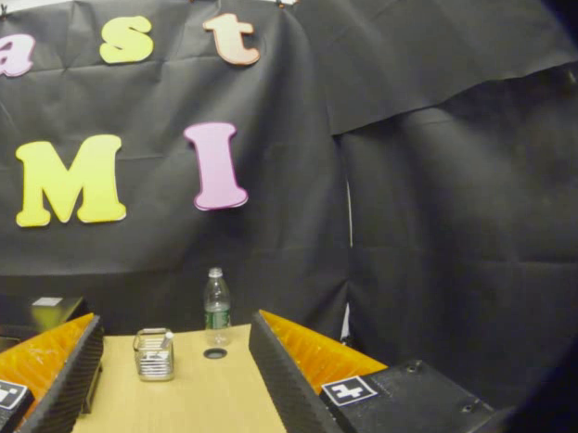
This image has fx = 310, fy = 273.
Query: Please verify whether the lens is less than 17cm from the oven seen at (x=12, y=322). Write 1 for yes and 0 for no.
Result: 0
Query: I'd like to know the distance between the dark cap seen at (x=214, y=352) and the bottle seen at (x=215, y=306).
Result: Straight-line distance, the dark cap seen at (x=214, y=352) to the bottle seen at (x=215, y=306): 12.8cm.
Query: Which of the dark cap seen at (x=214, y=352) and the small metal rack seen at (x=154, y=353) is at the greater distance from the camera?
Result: Of the dark cap seen at (x=214, y=352) and the small metal rack seen at (x=154, y=353), the more remote from the camera is the dark cap.
